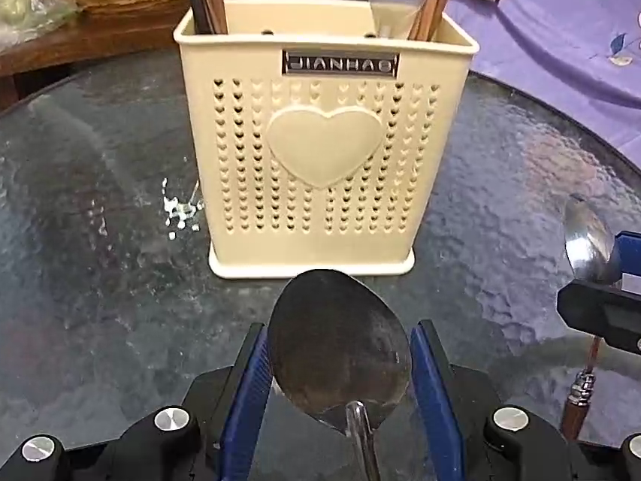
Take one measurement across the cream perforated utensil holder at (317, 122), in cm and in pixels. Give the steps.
Real size ~ 12.8 cm
Opposite edges: (194, 139), (447, 135)
Size in pixels = sqrt((447 - 194)**2 + (139 - 135)**2) = 253 px
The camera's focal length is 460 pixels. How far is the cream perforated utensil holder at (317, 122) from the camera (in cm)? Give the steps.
Depth = focal length * real size / size in pixels = 460 * 12.8 / 253 = 23.3 cm
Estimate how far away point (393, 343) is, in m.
0.117
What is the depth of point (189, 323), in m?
0.255
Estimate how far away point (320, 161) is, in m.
0.232
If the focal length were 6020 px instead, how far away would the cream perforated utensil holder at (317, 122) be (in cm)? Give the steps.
Depth = focal length * real size / size in pixels = 6020 * 12.8 / 253 = 304.6 cm
